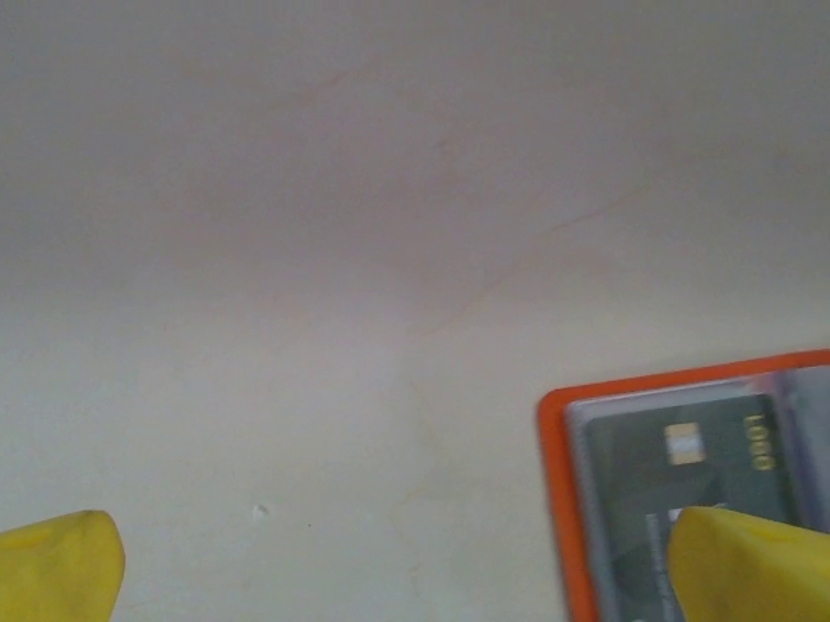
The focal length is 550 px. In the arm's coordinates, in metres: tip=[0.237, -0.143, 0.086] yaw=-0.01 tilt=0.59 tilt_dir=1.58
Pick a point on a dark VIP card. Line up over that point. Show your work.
Dark VIP card: at (664, 460)
Where the gripper would land: (397, 482)
Error right in the image ≈ 0.077 m
Error up in the image ≈ 0.006 m
Image right, in the arm's axes = (cos(yaw), sin(yaw)) = (cos(-0.01), sin(-0.01)) = (1.000, -0.010)
Image up, in the arm's axes = (-sin(yaw), cos(yaw)) = (0.010, 1.000)
Move = error right × image right + error up × image up = 0.077 × (1.000, -0.010) + 0.006 × (0.010, 1.000) = (0.077, 0.005) m
New position = tip + move = (0.237, -0.143) + (0.077, 0.005) = (0.314, -0.138) m
Length of the move = √(0.077² + 0.005²) = 0.077 m
Lined up already (within 0.02 m)? 0.077 ≥ 0.02, so no
